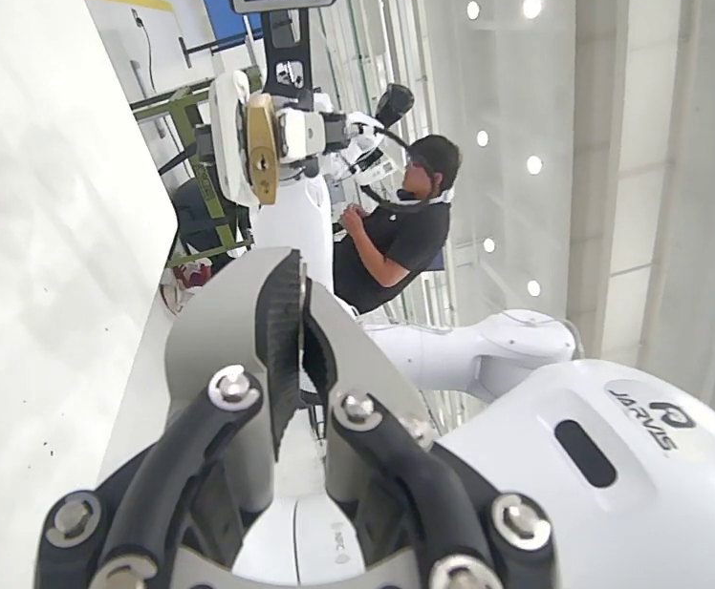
1. In the actual world, pixel x=250, y=454 is how far from the padlock located at x=260, y=147 (centimetres)?
approx. 14.9 centimetres
2. Can you tell how far the padlock located at x=260, y=147 is from the camera (centimetres)?
approx. 19.8 centimetres
3. Give an estimate of the distance between pixel x=509, y=259 and pixel x=591, y=107. Give it in centimetres.
approx. 212.3 centimetres
4. Depth ordering question: pixel x=250, y=454 in front of pixel x=648, y=440 relative to the camera?
yes
5. which is nearer, pixel x=104, y=334 or pixel x=591, y=107
pixel x=104, y=334
6. From where this photo was taken, how far away is pixel x=509, y=259 (centimetres)?
approx. 584.1 centimetres
7. What's the length of the vector from pixel x=648, y=440 to pixel x=48, y=178 (centimetres)?
approx. 56.5 centimetres
